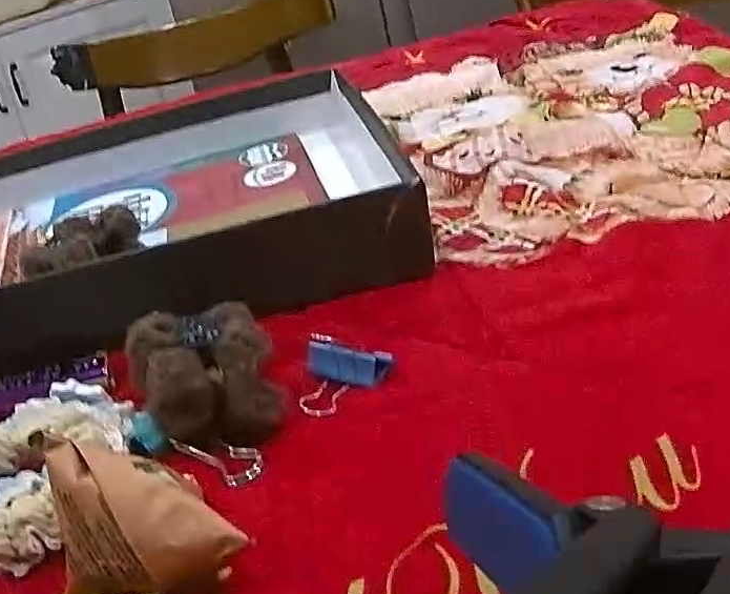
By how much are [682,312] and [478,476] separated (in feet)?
0.559

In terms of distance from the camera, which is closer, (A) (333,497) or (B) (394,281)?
(A) (333,497)

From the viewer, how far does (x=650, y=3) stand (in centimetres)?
62.1

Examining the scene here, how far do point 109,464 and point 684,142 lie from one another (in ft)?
1.079

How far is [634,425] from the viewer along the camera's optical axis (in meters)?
0.217

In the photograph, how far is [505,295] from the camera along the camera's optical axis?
294mm

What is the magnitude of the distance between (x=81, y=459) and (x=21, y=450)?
2.35 inches

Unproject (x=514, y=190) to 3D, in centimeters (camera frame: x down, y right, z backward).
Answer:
(-4.8, 6.9, -35.4)

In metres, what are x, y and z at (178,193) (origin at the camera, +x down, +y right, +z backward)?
(-0.059, -0.106, -0.434)

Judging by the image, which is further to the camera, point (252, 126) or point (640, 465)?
point (252, 126)

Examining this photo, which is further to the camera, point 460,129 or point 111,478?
point 460,129

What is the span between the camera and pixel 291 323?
0.999 feet

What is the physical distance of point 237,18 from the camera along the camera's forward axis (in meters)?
1.145

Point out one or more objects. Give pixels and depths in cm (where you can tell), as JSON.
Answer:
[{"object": "blue binder clip", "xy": [347, 363], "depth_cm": 26.0}, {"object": "shallow black box", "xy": [126, 294]}, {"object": "brown fuzzy bow", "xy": [205, 373], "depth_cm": 24.0}]

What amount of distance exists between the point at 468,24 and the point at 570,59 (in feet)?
3.423

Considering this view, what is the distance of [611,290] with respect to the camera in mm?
280

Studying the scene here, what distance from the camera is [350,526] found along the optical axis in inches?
8.03

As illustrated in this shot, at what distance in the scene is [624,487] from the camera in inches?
7.72
